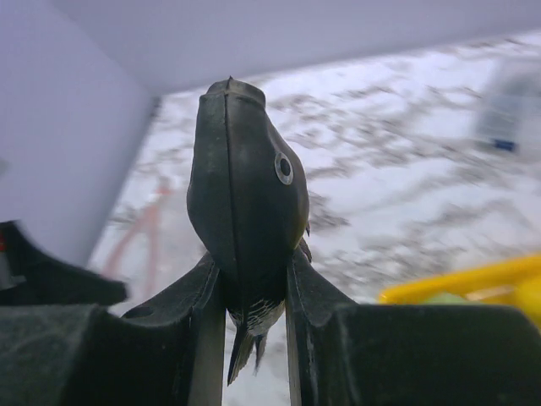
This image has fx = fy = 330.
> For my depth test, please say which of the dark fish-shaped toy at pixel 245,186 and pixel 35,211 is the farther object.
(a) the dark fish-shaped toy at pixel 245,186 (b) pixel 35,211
(b) pixel 35,211
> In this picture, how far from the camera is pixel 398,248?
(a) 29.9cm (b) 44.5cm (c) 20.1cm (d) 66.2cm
(b) 44.5cm
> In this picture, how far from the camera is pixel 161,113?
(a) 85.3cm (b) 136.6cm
(a) 85.3cm
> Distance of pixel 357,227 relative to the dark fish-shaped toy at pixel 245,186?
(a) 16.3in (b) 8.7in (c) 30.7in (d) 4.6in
(a) 16.3in
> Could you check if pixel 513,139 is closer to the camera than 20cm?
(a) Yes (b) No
(b) No
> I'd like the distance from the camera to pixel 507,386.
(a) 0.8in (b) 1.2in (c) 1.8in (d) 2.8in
(b) 1.2in
